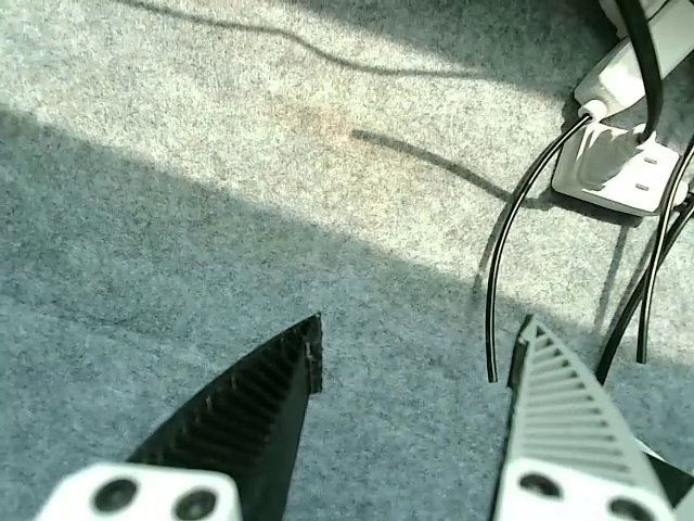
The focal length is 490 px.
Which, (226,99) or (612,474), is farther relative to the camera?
(226,99)

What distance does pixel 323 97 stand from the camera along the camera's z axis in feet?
0.744

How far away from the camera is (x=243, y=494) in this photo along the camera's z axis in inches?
3.07

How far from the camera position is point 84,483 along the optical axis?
73 millimetres

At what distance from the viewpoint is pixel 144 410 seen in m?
0.224

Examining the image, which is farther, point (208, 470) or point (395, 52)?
point (395, 52)

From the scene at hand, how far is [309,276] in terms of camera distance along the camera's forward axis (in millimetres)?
228

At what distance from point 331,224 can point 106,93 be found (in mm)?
116

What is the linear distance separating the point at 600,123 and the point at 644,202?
0.141ft

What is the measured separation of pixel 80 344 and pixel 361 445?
0.136 meters

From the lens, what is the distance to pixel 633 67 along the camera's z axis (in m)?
0.205

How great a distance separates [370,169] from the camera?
22.9 cm

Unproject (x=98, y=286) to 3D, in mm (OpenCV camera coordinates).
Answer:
(-113, 11, 222)

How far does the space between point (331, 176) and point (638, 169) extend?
0.139 meters

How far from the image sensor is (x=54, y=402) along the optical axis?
221 mm

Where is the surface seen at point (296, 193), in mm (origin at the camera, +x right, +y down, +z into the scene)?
(-24, -32, 227)

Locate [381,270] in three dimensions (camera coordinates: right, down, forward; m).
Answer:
(0.016, 0.004, 0.230)

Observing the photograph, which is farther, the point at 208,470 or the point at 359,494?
the point at 359,494

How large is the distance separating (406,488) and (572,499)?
0.579 feet

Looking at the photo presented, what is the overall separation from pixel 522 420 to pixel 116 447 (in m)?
0.199

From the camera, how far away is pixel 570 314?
0.776 feet
